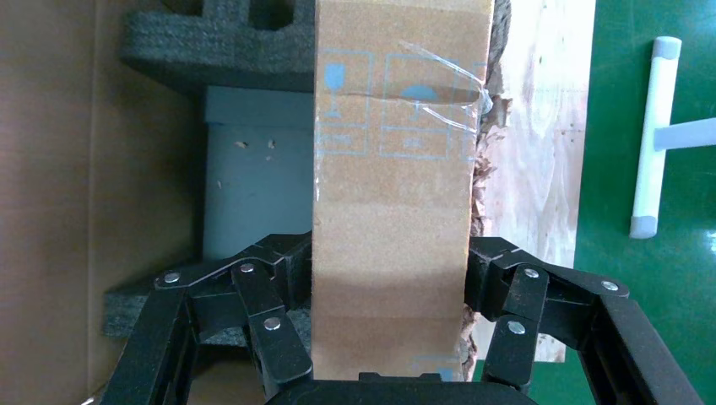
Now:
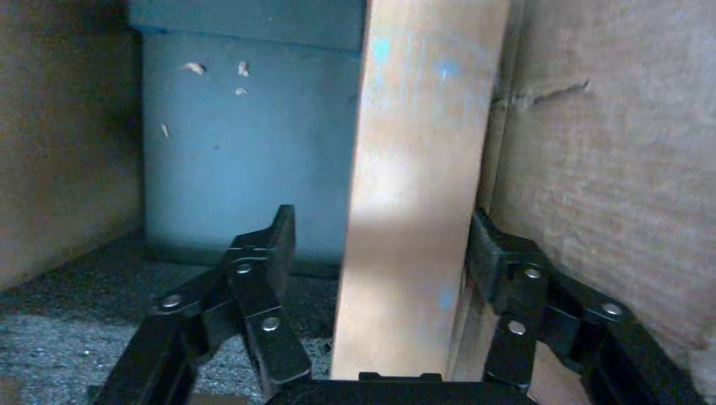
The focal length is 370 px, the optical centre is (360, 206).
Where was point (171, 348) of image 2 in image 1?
on the gripper
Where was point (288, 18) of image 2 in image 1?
[299, 114]
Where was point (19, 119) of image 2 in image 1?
[140, 180]
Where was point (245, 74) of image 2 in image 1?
[272, 147]
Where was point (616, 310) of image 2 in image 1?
on the gripper
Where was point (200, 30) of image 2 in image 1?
[245, 123]
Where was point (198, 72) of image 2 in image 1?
[242, 147]
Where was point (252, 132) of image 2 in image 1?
[276, 183]
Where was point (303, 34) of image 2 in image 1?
[309, 122]
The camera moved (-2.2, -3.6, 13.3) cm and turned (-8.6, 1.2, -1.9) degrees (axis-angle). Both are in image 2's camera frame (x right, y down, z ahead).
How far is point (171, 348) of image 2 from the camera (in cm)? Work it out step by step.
Same point in image 1: it moves with the camera, so can't triangulate
Depth by eye ≈ 8.3 cm
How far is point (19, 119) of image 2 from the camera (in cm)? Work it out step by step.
Same point in image 1: (140, 180)
Lens distortion: small
With the camera's turn undone = (140, 180) rotated by (8.6, -1.2, 1.9) degrees = (126, 115)
Disparity in x = 126 - 19 = 107 px
Pixels from centre = 126 - 360 = -234 px
Depth = (focal length × move right - pixels from centre × move ahead) / disparity = (370 × (-2.2) - (-234) × 13.3) / 107 = (-814 - (-3112.2)) / 107 = 2298.2 / 107 = 21.5 cm
